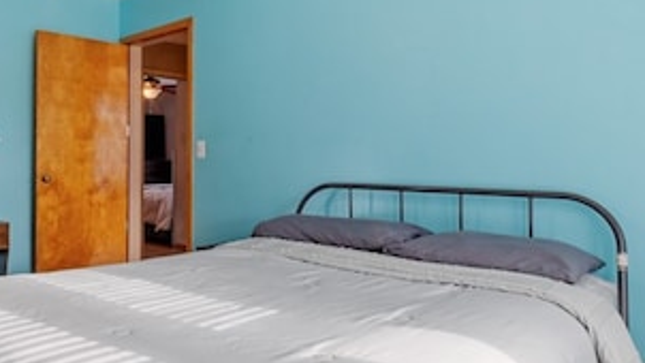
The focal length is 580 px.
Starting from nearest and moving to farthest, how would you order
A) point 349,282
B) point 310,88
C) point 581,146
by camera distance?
1. point 349,282
2. point 581,146
3. point 310,88

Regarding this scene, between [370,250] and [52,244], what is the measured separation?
2479 mm

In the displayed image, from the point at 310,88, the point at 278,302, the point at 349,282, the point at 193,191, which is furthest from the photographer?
the point at 193,191

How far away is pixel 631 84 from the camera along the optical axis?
95.3 inches

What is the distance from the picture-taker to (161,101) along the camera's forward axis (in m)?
8.61

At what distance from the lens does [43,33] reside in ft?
12.4

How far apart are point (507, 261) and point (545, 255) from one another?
12 cm

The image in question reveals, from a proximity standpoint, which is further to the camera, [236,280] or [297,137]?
[297,137]

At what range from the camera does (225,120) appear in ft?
12.3

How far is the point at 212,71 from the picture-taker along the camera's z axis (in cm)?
381

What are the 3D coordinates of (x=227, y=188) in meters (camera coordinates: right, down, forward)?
(-0.65, 0.05, 3.75)

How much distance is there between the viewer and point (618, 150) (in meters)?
2.44

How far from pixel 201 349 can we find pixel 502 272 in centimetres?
127

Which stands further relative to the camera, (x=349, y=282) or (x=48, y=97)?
(x=48, y=97)

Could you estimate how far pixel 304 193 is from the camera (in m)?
3.33

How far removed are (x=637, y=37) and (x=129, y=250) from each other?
353 centimetres

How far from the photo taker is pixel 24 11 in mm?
3821

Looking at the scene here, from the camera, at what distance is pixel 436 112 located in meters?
2.87

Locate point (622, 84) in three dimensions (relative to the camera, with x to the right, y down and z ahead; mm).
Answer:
(1074, -365, 2437)

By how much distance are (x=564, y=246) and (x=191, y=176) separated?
2.44 metres

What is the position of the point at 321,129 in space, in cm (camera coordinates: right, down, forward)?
(-4, -29, 327)

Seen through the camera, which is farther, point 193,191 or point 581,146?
point 193,191

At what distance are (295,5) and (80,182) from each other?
6.77ft
